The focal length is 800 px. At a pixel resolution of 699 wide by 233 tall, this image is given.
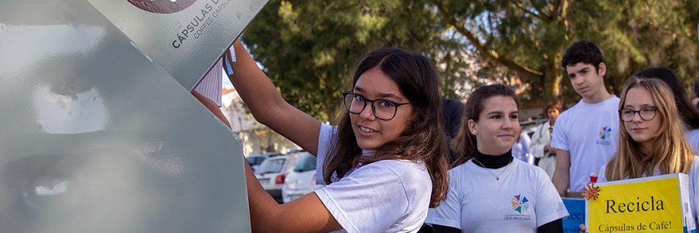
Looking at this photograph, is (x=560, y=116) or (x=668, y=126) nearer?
(x=668, y=126)

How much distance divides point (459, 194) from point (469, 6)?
13.2 metres

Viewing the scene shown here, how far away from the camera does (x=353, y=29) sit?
15617mm

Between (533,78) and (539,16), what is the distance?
243cm

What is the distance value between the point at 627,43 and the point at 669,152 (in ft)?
42.5

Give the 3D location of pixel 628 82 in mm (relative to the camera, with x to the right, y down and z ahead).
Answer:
(1469, -178, 4184)

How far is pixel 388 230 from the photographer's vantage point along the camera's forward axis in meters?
2.00

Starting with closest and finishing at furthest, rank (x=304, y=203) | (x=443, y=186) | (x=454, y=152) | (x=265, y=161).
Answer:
(x=304, y=203) → (x=443, y=186) → (x=454, y=152) → (x=265, y=161)

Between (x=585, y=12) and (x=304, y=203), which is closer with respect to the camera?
(x=304, y=203)

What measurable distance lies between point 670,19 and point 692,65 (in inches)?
130

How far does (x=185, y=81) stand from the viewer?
150 centimetres

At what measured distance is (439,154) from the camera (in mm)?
2189

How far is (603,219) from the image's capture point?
371 cm

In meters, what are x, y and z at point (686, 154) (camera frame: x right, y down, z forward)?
(1.60, 0.18, 3.76)

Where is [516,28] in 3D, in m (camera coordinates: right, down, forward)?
(3.53, -1.86, 16.77)

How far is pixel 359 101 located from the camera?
210 cm

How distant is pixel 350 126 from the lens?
7.49 ft

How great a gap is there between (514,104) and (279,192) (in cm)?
1775

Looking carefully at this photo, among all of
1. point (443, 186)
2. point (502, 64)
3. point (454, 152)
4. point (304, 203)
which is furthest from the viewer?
point (502, 64)

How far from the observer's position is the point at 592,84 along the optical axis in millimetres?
5141

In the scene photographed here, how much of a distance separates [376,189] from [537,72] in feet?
57.7

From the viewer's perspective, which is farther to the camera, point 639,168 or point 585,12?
point 585,12

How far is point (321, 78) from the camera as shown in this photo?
18.7 meters
